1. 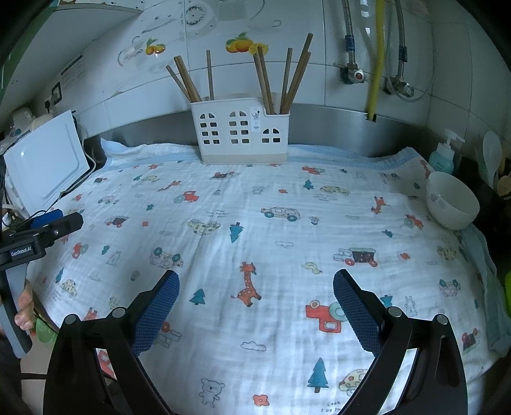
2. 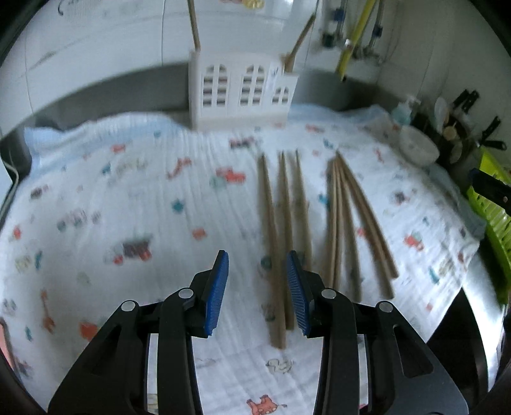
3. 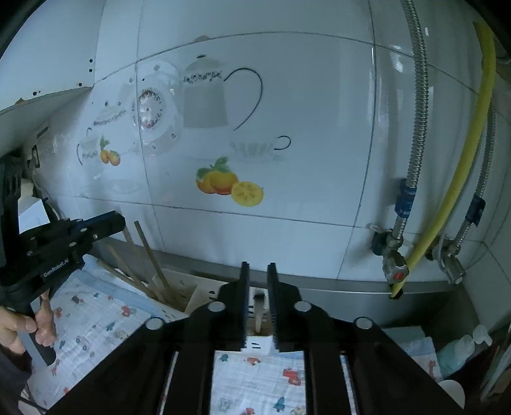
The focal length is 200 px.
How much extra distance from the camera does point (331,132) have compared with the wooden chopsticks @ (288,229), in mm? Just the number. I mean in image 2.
179
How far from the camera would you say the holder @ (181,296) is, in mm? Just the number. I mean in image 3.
295
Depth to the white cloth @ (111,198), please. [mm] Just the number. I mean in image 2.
193
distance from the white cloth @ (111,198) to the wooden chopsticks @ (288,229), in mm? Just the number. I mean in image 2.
212
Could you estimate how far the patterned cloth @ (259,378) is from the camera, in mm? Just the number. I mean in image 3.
245
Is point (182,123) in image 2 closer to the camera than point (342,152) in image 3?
No
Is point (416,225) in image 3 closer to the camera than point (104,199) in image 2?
No
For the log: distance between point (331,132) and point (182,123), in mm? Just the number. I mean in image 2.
300
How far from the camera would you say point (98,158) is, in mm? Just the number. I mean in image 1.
539
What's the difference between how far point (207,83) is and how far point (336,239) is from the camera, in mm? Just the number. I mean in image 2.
51
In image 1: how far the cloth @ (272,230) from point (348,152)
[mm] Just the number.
334
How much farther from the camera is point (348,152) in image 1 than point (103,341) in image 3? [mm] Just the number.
178
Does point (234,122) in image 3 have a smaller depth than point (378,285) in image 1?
No
